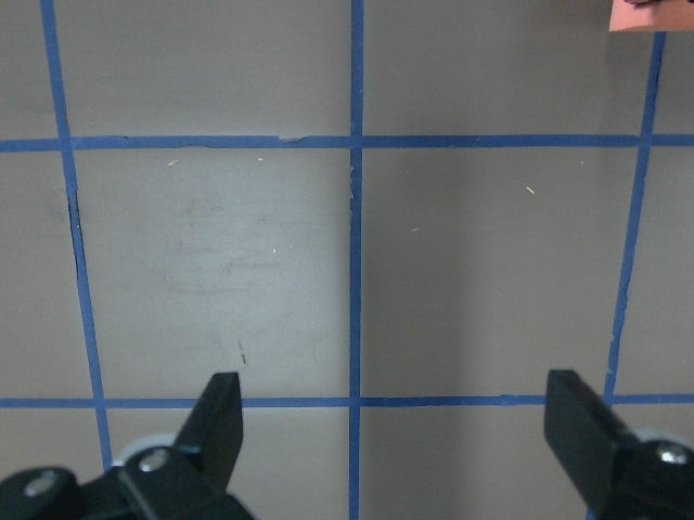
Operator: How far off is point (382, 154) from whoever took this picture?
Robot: Roughly 16.4 in.
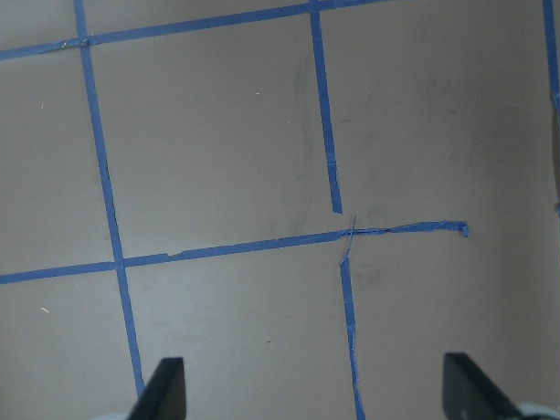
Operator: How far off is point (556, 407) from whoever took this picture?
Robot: Roughly 18.6 in.
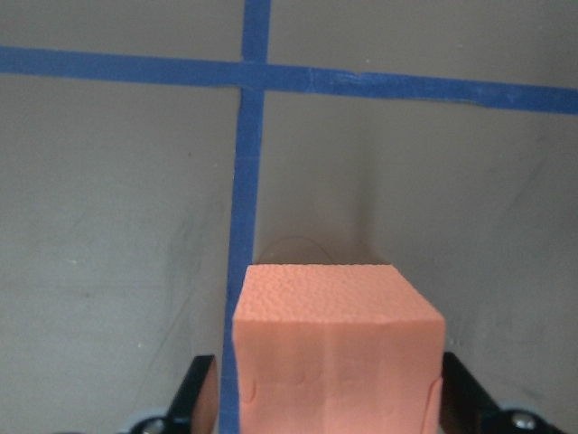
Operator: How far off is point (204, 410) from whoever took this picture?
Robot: Roughly 4.6 in.
